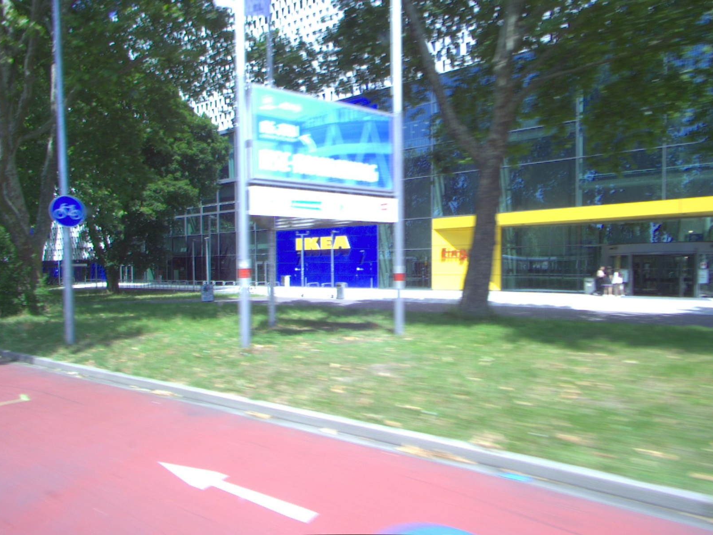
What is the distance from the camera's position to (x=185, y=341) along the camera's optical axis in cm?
796

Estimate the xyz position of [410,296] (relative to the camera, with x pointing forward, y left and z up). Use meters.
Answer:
(27.69, -3.39, -1.79)

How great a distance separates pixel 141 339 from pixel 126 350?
0.66m

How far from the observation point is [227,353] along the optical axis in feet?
23.1

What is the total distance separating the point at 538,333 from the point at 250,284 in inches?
232

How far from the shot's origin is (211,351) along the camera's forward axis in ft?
23.4

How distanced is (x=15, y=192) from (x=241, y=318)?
26.6 ft

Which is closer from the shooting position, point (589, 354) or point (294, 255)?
point (589, 354)

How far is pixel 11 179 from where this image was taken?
518 inches

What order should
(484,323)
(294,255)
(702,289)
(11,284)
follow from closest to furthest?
(484,323)
(11,284)
(702,289)
(294,255)

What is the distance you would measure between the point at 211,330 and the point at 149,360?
271 centimetres

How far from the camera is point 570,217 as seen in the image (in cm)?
2646

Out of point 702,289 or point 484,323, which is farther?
point 702,289

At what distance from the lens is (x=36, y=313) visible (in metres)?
13.3

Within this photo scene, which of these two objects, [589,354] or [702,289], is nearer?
[589,354]

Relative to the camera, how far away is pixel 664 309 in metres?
19.4

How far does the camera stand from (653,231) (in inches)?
1017

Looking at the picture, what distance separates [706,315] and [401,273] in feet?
50.4

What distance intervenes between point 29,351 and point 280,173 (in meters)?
5.89

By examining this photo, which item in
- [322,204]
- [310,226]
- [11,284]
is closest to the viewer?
[322,204]

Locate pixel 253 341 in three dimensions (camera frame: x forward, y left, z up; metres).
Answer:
(8.00, 1.89, -1.30)

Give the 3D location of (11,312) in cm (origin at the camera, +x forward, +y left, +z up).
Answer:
(1316, 1041, -131)

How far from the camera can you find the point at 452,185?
51.7 meters
